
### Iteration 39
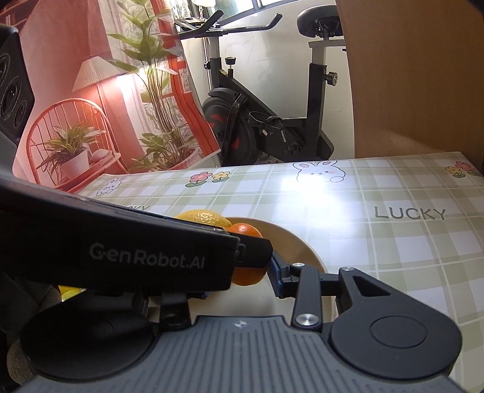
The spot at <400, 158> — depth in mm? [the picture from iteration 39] 299 millimeters
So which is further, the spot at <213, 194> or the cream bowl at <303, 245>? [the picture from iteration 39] the spot at <213, 194>

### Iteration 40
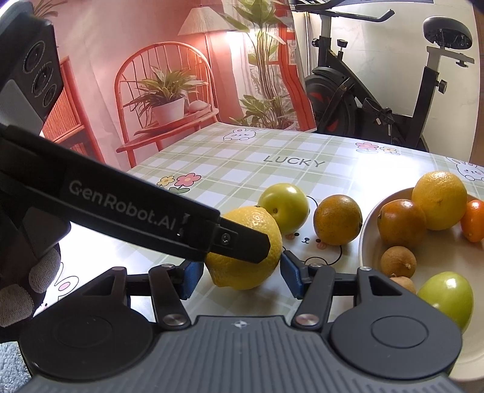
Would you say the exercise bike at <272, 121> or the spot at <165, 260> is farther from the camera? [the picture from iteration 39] the exercise bike at <272, 121>
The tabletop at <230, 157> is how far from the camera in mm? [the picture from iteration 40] 368 millimeters
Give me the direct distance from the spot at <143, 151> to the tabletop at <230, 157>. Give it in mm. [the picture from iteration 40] 577 millimeters
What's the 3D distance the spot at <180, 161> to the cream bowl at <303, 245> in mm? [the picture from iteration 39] 1018 millimeters
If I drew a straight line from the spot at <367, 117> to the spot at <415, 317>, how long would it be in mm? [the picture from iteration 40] 1095 millimeters
